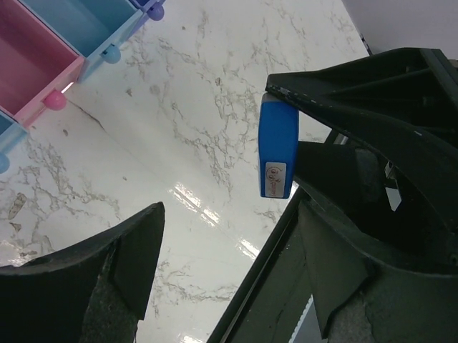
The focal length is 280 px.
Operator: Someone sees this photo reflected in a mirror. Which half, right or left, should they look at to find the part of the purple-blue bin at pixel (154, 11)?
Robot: Right.
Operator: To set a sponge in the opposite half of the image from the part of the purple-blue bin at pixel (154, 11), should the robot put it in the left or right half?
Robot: Right.
